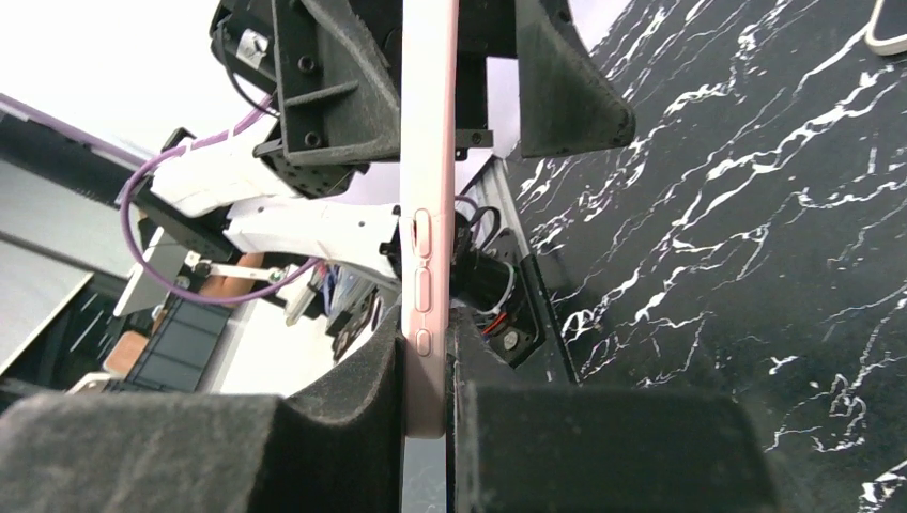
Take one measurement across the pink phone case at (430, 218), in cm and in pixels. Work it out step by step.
Actual span ≈ 1.2 cm
Edge pixels: (400, 218), (452, 219)
Span in the image = √((452 − 400)² + (219 − 218)²) = 52 px
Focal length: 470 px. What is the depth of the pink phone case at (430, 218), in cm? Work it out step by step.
Distance = focal length × actual span ÷ span in the image = 470 × 1.2 ÷ 52 = 10.8 cm
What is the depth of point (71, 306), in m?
2.527
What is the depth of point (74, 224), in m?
2.665
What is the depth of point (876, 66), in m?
0.282
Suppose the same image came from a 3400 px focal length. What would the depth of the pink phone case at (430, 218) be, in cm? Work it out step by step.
Distance = focal length × actual span ÷ span in the image = 3400 × 1.2 ÷ 52 = 78.5 cm
